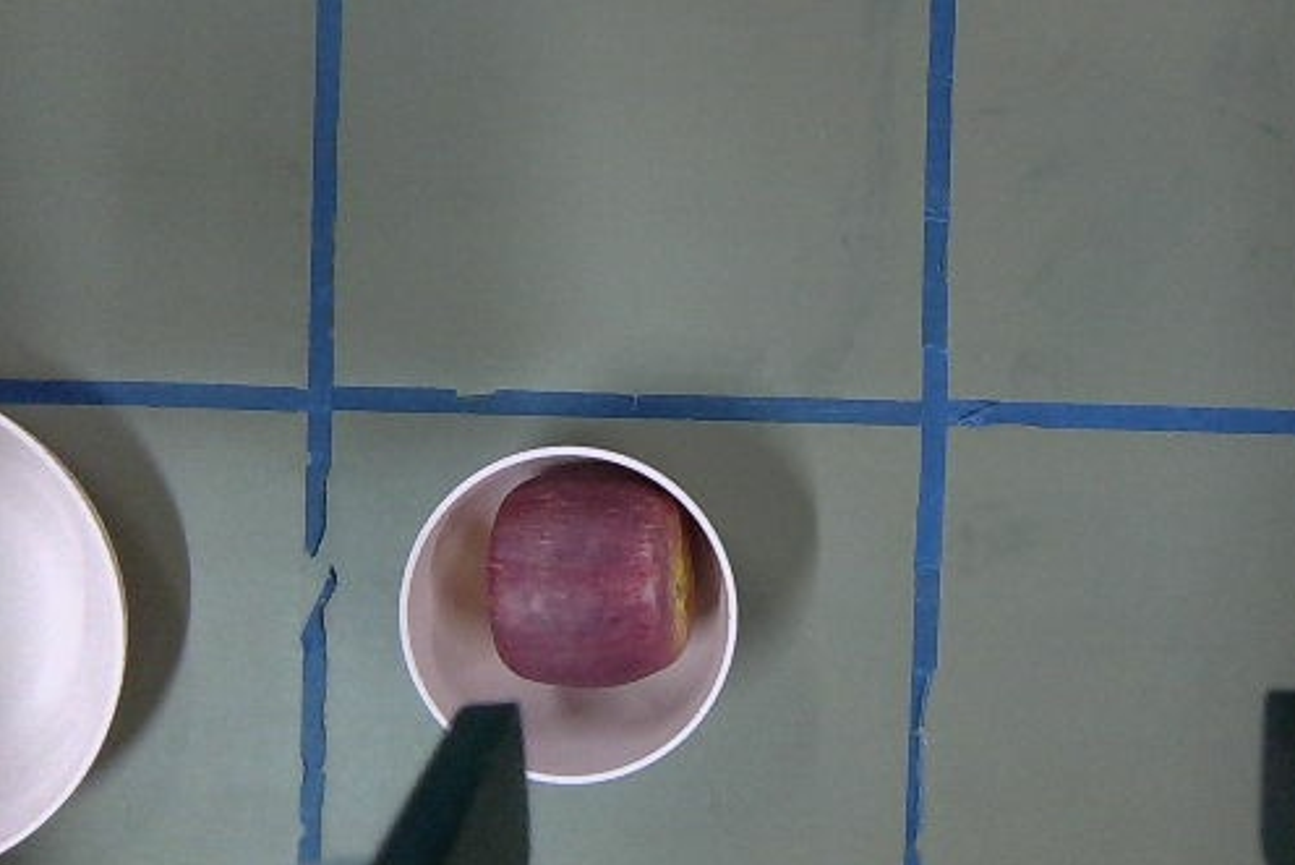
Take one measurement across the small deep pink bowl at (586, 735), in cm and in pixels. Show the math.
Real size ≈ 12.1 cm
Opposite edges: (425, 522), (716, 697)
Apparent size = √((716 - 425)² + (697 - 522)²) = 340 px
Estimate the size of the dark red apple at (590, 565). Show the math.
Real size ≈ 7.6 cm
Opposite edges: (590, 463), (590, 685)
Apparent size = 685 - 463 = 222 px
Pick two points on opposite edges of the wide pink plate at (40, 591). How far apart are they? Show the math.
Real size ≈ 14.5 cm
Opposite edges: (40, 445), (40, 824)
Apparent size = 824 - 445 = 379 px
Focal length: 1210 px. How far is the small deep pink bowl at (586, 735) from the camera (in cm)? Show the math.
Depth = focal length × real size / apparent size = 1210 × 12.1 / 340 = 43.1 cm
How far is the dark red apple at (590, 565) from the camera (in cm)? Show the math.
Depth = focal length × real size / apparent size = 1210 × 7.6 / 222 = 41.4 cm
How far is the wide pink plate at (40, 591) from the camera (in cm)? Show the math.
Depth = focal length × real size / apparent size = 1210 × 14.5 / 379 = 46.3 cm
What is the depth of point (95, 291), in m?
0.483
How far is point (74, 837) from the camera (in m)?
0.488
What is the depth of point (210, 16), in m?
0.479
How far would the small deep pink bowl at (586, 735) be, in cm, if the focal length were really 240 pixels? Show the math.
Depth = focal length × real size / apparent size = 240 × 12.1 / 340 = 8.5 cm
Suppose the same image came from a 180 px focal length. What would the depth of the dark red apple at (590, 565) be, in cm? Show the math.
Depth = focal length × real size / apparent size = 180 × 7.6 / 222 = 6.2 cm
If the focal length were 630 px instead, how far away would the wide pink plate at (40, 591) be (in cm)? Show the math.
Depth = focal length × real size / apparent size = 630 × 14.5 / 379 = 24.1 cm
